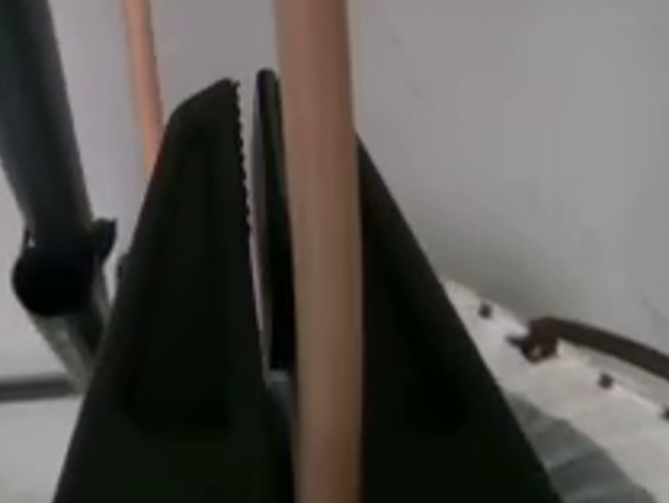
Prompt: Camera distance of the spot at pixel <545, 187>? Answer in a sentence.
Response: The z-distance from the camera to the spot at pixel <545, 187> is 116.1 cm.

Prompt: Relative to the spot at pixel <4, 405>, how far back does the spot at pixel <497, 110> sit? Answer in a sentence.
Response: Behind the spot at pixel <4, 405>, at a greater camera distance, sits the spot at pixel <497, 110>, by 16.3 cm.

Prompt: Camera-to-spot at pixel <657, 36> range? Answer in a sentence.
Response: The depth at the spot at pixel <657, 36> is 122.2 cm.

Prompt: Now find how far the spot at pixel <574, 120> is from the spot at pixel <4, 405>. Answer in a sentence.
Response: In the real scene, the spot at pixel <4, 405> and the spot at pixel <574, 120> are separated by 67.8 cm, point to point.

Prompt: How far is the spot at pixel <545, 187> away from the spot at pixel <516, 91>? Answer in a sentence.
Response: In the real scene, the spot at pixel <545, 187> and the spot at pixel <516, 91> are separated by 11.2 cm, point to point.

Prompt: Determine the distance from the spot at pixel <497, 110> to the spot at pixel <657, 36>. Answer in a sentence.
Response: From the spot at pixel <497, 110> to the spot at pixel <657, 36> it is 21.1 cm.

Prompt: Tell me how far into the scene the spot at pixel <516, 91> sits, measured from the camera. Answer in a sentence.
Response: Measured from the camera, the spot at pixel <516, 91> is 118.0 cm away.

